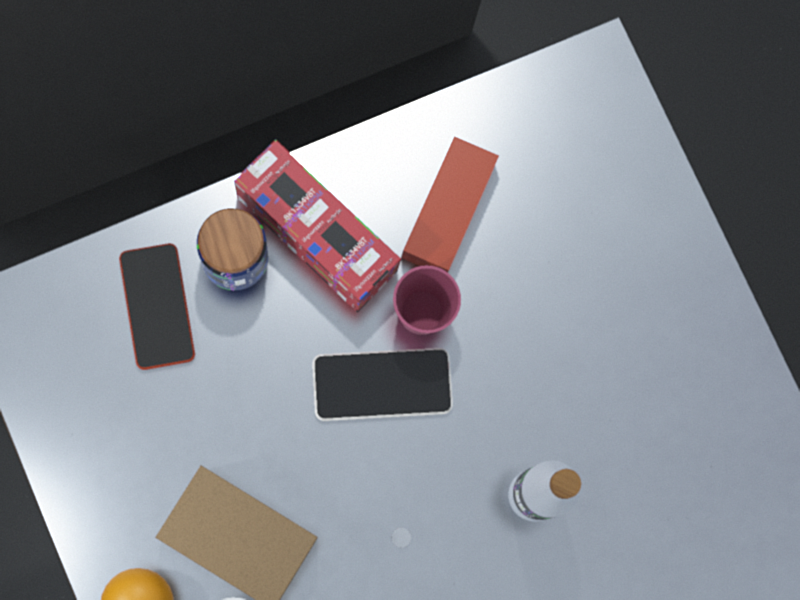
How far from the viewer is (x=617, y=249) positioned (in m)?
1.845

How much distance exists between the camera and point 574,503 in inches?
64.69

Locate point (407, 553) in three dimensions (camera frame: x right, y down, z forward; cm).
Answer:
(0.9, 29.1, 176.7)

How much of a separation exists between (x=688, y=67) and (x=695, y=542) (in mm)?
1158

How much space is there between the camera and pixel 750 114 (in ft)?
8.845

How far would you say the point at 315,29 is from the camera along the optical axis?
7.628 ft

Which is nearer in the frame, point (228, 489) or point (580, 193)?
point (228, 489)

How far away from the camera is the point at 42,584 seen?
8.156 feet

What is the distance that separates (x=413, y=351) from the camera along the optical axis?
1.801 metres

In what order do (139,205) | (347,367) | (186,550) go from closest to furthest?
1. (186,550)
2. (347,367)
3. (139,205)

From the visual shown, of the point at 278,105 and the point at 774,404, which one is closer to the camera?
the point at 774,404

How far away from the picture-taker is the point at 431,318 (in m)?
1.813

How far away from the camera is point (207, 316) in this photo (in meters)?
1.802

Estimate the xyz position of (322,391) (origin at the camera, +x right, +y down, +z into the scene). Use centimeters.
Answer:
(-9.0, 10.6, 178.6)

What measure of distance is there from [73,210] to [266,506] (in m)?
1.062

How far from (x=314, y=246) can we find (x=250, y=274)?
0.079 metres

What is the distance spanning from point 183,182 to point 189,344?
87.5 cm

